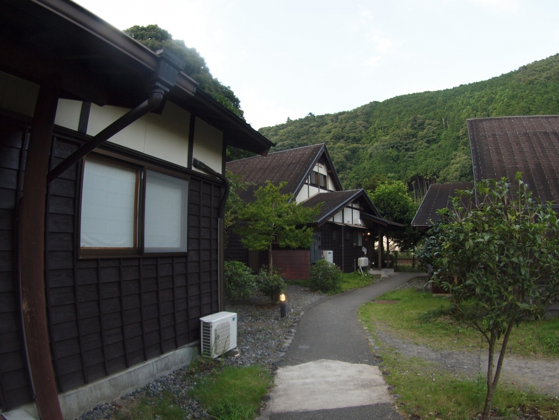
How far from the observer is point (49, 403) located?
8.74ft

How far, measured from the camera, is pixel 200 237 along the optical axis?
5953mm

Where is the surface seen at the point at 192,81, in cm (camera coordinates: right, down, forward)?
(-75, -110, 347)

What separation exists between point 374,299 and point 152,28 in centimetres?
1687

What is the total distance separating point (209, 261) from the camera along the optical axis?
20.4ft

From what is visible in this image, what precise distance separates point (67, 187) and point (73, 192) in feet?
0.25

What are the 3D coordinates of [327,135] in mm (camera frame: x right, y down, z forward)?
(5939, -9148, 49509)

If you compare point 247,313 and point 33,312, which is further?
point 247,313

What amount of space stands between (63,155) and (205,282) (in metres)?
2.93

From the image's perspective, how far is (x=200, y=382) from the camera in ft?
15.8

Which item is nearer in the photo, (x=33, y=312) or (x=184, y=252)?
(x=33, y=312)

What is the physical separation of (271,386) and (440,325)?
4659mm

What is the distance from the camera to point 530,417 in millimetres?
3921

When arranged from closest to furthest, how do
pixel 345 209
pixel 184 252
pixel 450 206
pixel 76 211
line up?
pixel 76 211, pixel 184 252, pixel 450 206, pixel 345 209

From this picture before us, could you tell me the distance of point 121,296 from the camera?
428 centimetres

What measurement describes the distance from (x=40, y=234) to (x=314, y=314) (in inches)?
324

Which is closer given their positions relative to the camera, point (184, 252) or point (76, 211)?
point (76, 211)

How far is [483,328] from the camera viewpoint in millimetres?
7223

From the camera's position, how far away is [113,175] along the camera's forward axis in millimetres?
4376

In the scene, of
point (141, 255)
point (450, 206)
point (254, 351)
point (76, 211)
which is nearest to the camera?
point (76, 211)

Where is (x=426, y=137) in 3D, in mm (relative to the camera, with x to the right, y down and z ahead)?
(17365, -8505, 47237)

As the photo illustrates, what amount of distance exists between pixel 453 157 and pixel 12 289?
45.0 metres

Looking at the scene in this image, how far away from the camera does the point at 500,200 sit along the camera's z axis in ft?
13.5
